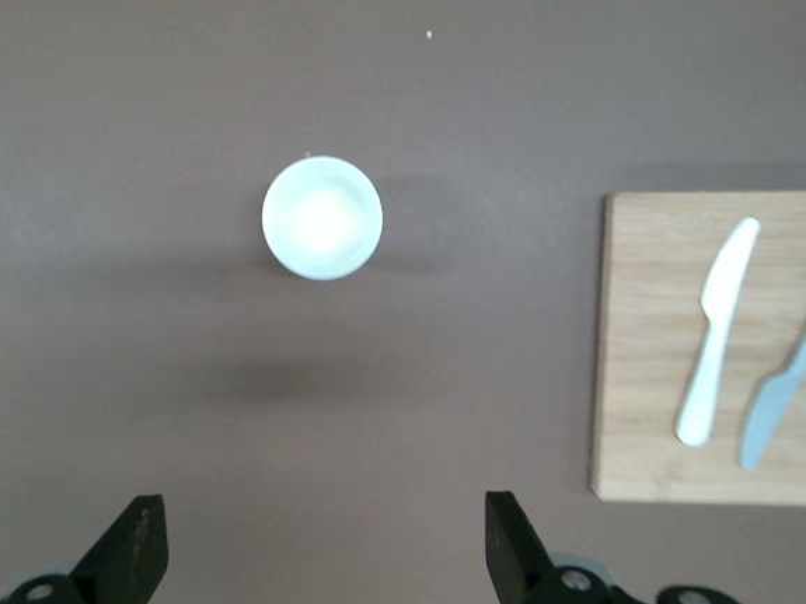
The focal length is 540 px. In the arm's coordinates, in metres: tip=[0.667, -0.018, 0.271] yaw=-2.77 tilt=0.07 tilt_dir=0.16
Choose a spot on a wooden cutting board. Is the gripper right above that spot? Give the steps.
Wooden cutting board: pixel (651, 387)
Where the gripper would land: (366, 345)
Error right in the picture ≈ 0.217 m
Error up in the picture ≈ -0.030 m
Picture right, in the arm's axes = (cos(yaw), sin(yaw)) = (cos(-2.77), sin(-2.77)) = (-0.932, -0.363)
Picture up, in the arm's axes = (-sin(yaw), cos(yaw)) = (0.363, -0.932)
Move = error right * picture right + error up * picture up = 0.217 * (-0.932, -0.363) + (-0.030) * (0.363, -0.932) = (-0.213, -0.051) m
Goal = tip + move = (0.667, -0.018) + (-0.213, -0.051) = (0.454, -0.069) m
Distance to move = sqrt((-0.213)^2 + (-0.051)^2) = 0.219 m
Lined up (within 0.02 m)? 0.219 >= 0.02, so no
